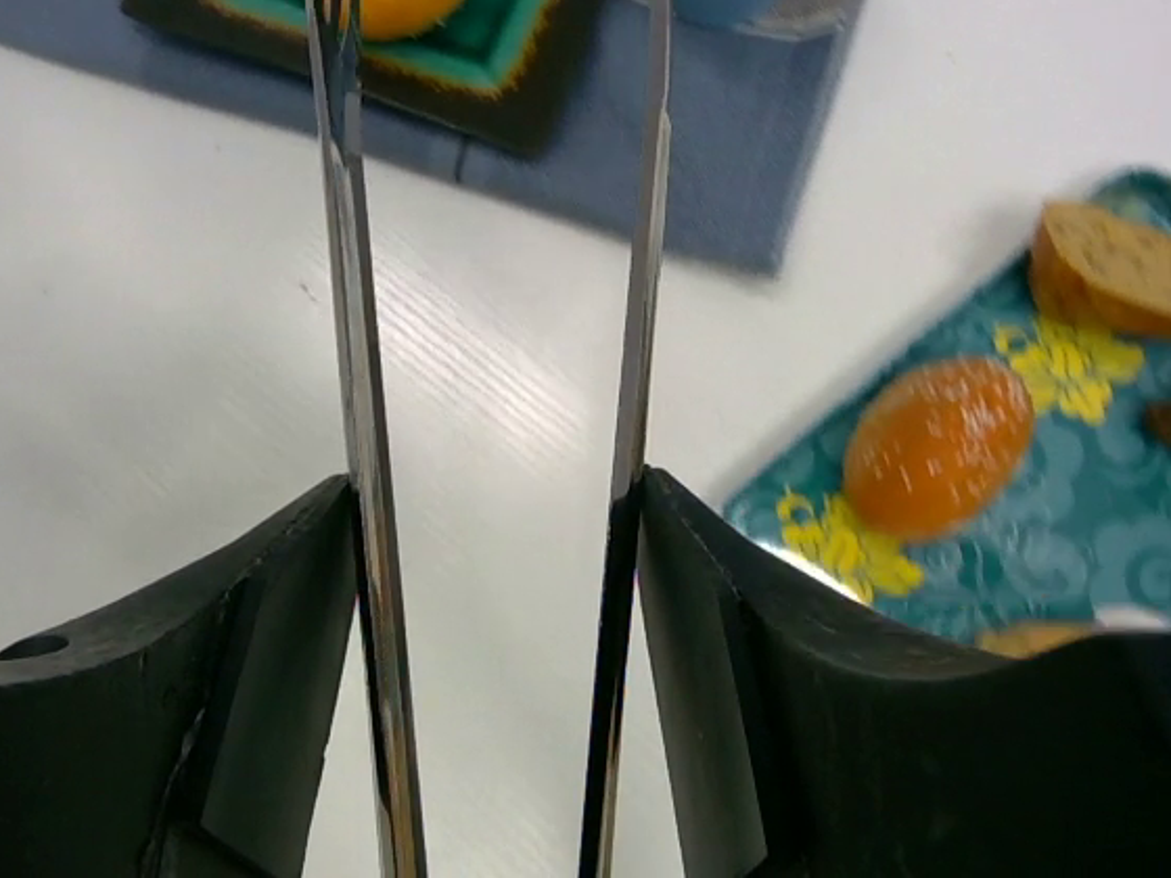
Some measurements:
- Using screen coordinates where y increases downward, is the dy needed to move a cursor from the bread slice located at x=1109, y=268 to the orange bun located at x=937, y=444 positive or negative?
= positive
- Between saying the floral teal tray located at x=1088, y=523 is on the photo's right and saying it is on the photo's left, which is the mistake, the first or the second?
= the second
